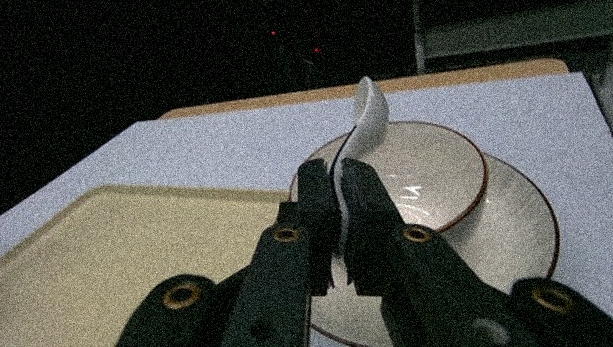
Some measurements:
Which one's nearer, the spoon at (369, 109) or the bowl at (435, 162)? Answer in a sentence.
The spoon is closer.

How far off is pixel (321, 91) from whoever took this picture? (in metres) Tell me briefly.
About 0.576 m from the camera.

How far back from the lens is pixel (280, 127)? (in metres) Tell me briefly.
Looks like 0.459 m.

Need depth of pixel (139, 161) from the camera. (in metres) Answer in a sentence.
The depth is 0.518 m.

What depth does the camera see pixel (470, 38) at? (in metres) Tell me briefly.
Somewhere near 1.425 m.

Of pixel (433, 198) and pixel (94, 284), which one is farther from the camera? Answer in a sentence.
Pixel (94, 284) is further.

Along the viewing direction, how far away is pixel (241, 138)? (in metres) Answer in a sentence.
I'd estimate 0.467 m.

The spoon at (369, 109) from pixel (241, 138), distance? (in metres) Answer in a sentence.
It's about 0.342 m.

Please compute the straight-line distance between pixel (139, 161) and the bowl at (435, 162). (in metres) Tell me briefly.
Best guess: 0.475 m.

